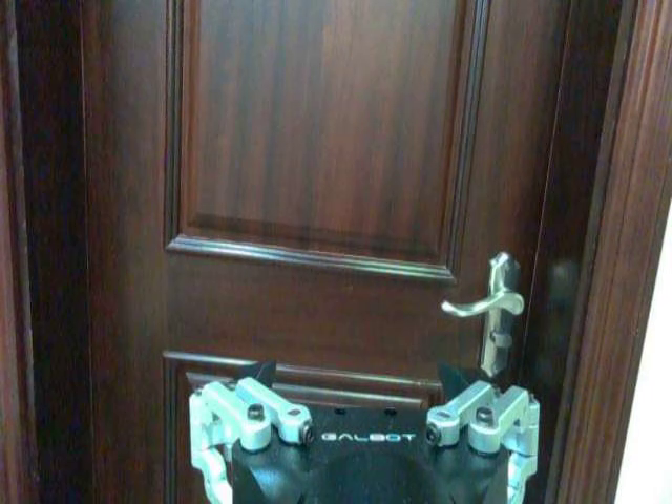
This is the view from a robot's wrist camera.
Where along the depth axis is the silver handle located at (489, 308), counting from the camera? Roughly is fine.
19in
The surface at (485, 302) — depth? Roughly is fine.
19in
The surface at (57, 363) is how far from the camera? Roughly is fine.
19in
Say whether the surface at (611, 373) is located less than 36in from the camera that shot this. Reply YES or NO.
YES
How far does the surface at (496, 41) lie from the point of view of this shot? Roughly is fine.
19in
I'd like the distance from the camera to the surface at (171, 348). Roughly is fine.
21in
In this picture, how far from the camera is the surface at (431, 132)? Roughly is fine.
20in
